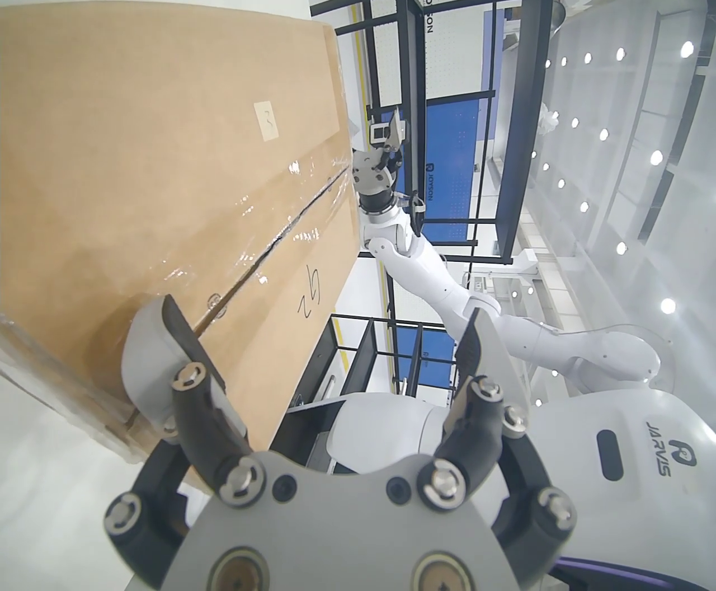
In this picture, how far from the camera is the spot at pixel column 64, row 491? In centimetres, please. 19.6 centimetres.
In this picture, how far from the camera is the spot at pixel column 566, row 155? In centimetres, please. 425.8 centimetres.
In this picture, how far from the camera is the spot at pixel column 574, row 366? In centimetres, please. 50.2 centimetres.
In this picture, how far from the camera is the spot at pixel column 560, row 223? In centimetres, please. 457.0 centimetres.
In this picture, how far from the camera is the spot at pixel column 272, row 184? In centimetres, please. 19.5 centimetres.
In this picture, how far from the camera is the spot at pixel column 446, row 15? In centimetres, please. 193.6 centimetres.
